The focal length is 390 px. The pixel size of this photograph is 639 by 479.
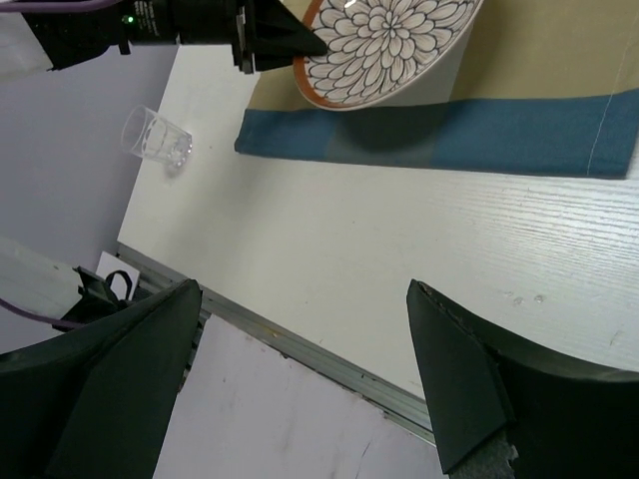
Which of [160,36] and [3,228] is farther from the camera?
[3,228]

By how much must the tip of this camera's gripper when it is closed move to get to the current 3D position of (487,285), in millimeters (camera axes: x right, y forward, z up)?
(139, 159, -15)

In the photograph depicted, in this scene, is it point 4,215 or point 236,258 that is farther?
point 4,215

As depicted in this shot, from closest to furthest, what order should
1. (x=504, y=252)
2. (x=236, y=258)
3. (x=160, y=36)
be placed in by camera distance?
1. (x=504, y=252)
2. (x=160, y=36)
3. (x=236, y=258)

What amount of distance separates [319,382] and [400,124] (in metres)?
0.272

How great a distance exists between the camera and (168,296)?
122mm

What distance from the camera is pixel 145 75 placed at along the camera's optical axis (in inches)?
32.59

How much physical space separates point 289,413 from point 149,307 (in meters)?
0.338

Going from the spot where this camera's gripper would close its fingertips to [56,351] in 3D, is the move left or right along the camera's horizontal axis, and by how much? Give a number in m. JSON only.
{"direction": "left", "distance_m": 0.047}

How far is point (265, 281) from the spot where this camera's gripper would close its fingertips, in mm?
338

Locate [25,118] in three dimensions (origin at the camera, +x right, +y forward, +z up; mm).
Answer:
(-530, 696, 229)

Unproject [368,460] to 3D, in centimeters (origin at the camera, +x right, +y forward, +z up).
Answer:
(4.3, 34.1, -18.9)

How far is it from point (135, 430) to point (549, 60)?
0.370 metres

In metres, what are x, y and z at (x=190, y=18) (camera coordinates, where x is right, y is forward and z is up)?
(-0.129, 0.386, 0.227)

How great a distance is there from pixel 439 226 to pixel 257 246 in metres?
0.246

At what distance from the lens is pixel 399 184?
1.255 feet

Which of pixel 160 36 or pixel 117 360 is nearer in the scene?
pixel 117 360

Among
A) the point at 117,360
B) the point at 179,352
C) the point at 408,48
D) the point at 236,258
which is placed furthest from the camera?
the point at 236,258

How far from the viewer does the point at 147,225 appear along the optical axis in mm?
726

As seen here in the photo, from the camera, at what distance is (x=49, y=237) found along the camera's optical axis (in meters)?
0.753

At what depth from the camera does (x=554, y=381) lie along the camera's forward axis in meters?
0.059

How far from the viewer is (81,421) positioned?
76mm

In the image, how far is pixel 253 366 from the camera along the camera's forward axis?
0.457 meters

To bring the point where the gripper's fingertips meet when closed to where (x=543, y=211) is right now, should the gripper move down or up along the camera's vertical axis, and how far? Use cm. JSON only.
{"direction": "up", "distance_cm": 4.3}

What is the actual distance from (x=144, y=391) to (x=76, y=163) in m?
0.815

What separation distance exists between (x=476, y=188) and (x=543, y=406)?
0.974 feet

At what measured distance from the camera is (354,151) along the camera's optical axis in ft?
1.398
